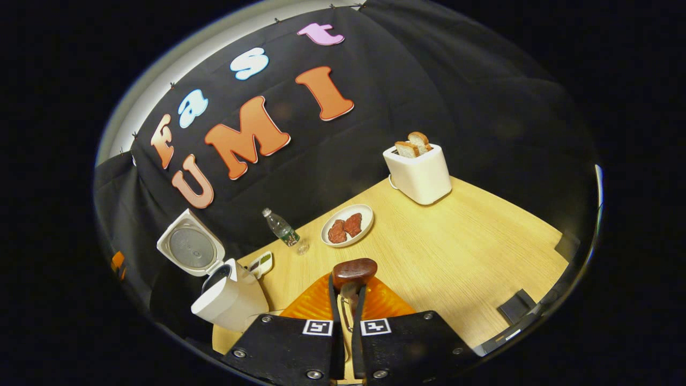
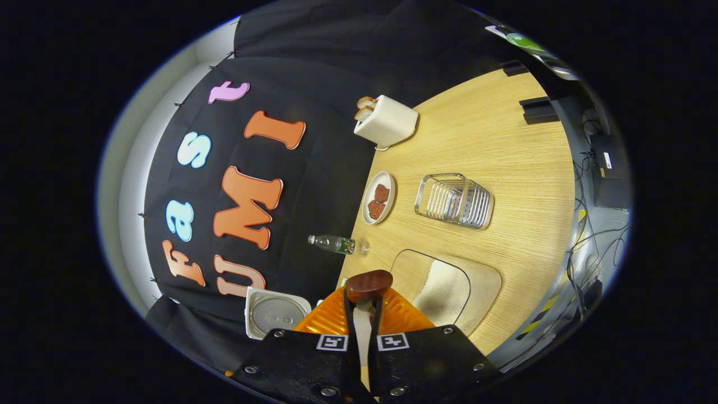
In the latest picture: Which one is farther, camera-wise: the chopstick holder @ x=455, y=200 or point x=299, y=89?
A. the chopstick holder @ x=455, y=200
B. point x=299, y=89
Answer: B
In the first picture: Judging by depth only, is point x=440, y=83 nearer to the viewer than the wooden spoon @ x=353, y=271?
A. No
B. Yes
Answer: A
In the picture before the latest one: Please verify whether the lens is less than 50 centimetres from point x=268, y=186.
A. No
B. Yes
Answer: A
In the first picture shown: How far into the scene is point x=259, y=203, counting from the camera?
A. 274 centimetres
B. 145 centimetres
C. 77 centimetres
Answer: C
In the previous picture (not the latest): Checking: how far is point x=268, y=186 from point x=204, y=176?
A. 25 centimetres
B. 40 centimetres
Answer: B
